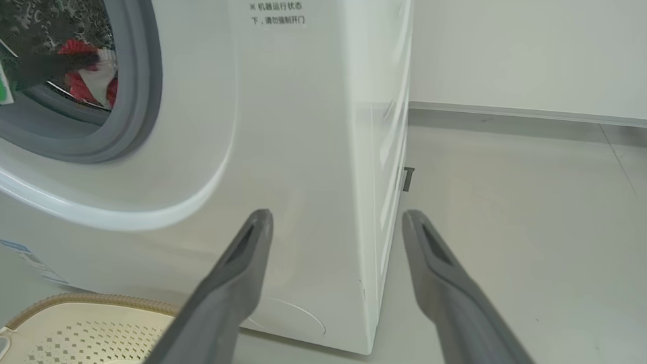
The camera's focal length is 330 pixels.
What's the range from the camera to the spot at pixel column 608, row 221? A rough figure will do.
56 cm
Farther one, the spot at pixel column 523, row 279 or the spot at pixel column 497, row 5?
The spot at pixel column 497, row 5
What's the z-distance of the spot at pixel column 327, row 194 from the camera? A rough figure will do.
23 cm
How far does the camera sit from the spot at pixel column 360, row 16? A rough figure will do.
17 cm
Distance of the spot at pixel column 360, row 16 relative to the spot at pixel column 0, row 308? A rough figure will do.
76 cm
